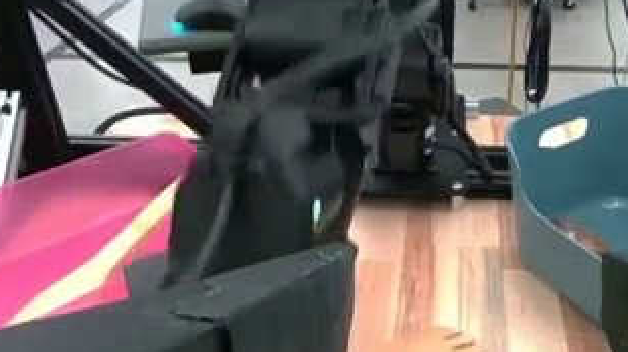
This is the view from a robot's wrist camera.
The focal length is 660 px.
How far do you reckon the surface at (86, 150) is from the surface at (154, 92)?
14.5 centimeters
From where the camera is, is the surface at (213, 160) the more distant one compared to the surface at (614, 90)? Return a boolean.
false
Which object, the surface at (280, 324) or the surface at (154, 92), has more distance to the camera?
the surface at (154, 92)
Estimate the camera's range to the surface at (434, 83).
58.0 centimeters
Need to know if the surface at (586, 199) is further from the camera than the surface at (86, 150). Return a boolean.
false
